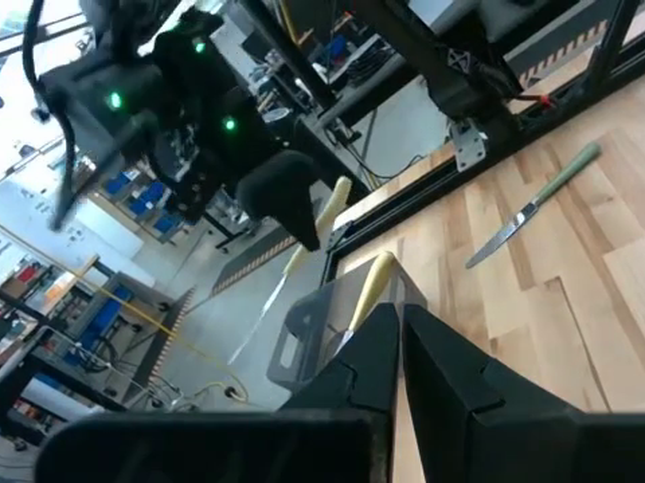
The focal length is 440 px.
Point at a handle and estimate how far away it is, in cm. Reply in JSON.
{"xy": [590, 153], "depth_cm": 53.6}
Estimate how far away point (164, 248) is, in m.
5.600
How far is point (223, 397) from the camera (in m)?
2.737
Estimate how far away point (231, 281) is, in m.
4.222
